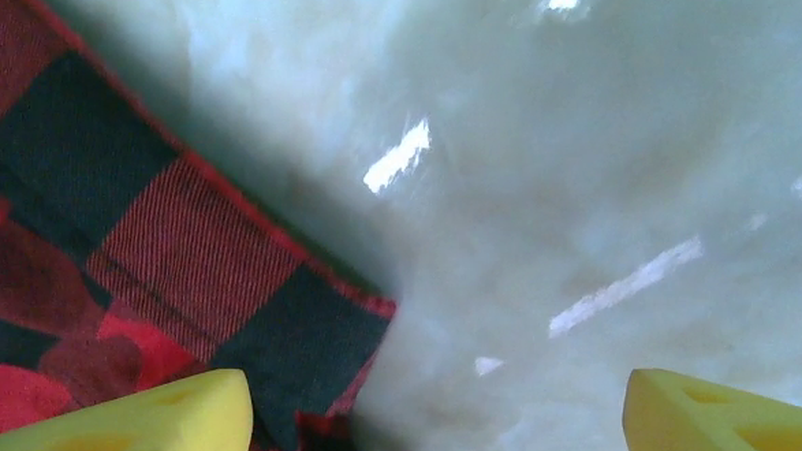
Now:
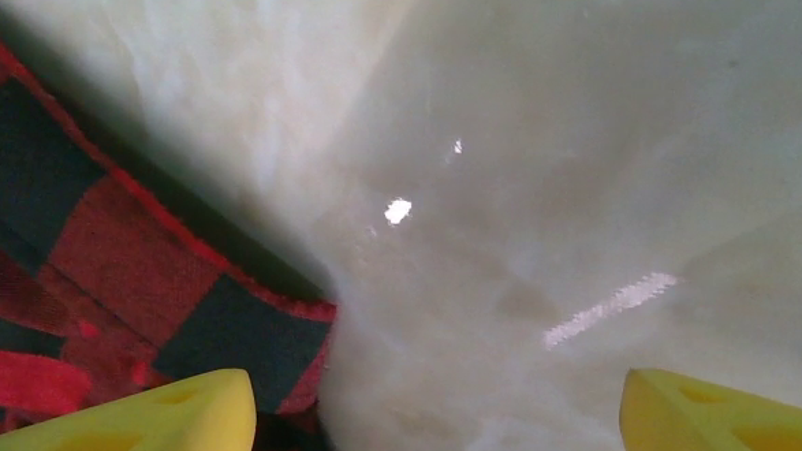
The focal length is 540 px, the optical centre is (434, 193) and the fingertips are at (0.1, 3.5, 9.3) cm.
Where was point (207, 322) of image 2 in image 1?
[278, 316]
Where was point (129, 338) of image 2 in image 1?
[186, 333]
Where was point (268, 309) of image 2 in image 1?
[343, 303]
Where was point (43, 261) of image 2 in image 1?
[94, 248]
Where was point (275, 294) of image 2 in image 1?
[350, 286]
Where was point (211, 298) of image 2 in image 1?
[285, 290]
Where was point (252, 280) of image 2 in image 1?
[330, 271]
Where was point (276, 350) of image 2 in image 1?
[340, 346]
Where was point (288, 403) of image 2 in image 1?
[338, 403]
